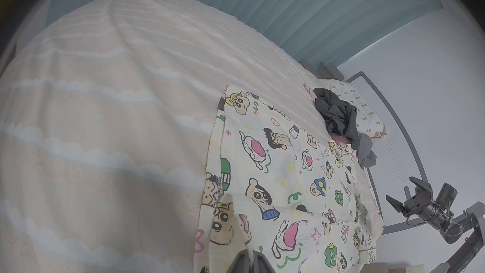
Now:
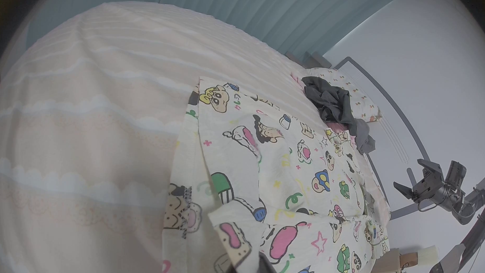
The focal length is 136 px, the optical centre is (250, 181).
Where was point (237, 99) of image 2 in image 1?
[256, 106]
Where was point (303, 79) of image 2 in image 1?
[315, 90]
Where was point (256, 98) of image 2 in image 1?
[271, 108]
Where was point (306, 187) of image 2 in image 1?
[305, 190]
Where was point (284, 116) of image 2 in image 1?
[293, 126]
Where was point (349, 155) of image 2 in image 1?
[349, 167]
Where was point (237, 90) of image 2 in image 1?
[256, 98]
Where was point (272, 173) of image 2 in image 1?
[279, 175]
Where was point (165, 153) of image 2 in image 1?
[201, 148]
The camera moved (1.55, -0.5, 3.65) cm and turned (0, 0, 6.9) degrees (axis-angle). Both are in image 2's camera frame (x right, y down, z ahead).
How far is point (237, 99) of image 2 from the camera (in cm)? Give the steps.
Same point in image 1: (256, 106)
Lens distortion: too large to triangulate
Estimated depth ≈ 18.6 cm
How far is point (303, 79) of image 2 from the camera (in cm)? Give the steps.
Same point in image 1: (315, 90)
Lens distortion: too large to triangulate
Estimated depth ≈ 59.2 cm
